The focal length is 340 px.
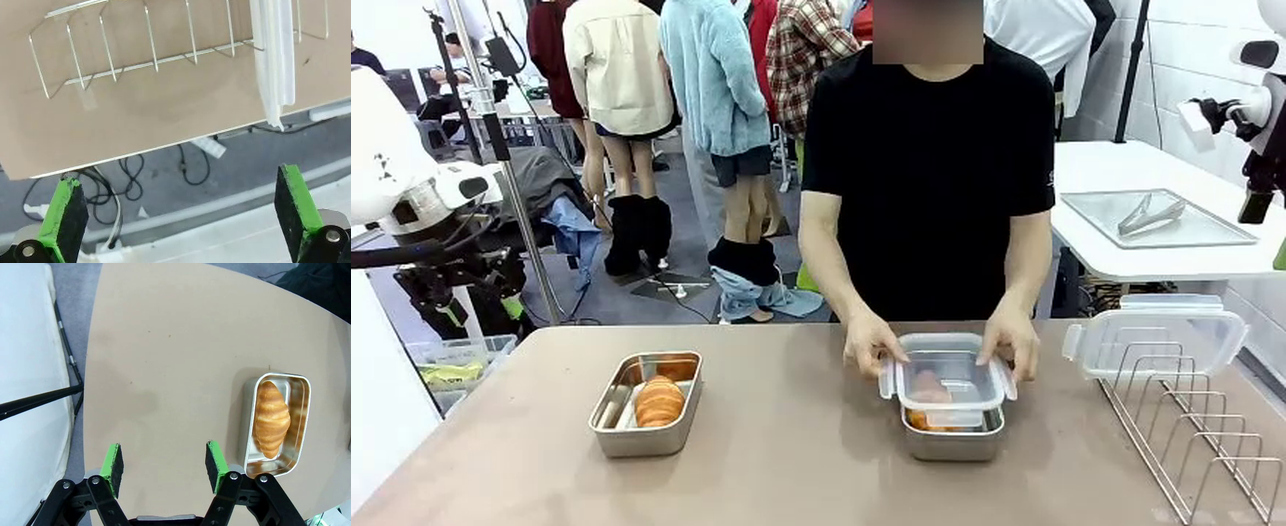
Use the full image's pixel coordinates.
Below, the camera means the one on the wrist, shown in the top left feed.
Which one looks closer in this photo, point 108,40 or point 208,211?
point 108,40

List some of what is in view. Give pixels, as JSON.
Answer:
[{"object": "wire rack", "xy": [170, 35]}]

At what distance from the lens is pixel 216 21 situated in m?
0.404

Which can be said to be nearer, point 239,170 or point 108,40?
point 108,40

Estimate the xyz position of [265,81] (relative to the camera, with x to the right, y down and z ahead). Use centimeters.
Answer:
(9.2, -5.1, 33.2)

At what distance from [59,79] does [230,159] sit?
1.358 metres

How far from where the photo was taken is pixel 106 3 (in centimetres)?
38.3

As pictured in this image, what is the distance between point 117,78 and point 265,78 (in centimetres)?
19.0

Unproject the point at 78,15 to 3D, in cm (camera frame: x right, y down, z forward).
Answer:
(-12.0, -14.0, 38.5)

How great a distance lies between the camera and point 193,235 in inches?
72.04

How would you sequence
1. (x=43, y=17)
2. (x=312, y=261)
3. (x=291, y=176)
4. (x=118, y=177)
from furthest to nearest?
(x=118, y=177), (x=43, y=17), (x=291, y=176), (x=312, y=261)

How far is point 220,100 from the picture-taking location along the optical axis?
1.480 ft

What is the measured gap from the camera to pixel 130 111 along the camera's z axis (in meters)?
0.445

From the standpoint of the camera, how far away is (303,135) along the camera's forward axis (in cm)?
166.6

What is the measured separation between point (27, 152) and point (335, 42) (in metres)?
0.467

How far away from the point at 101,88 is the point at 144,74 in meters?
0.060

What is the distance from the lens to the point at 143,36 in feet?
1.325

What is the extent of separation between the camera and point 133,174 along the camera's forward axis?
1.666m
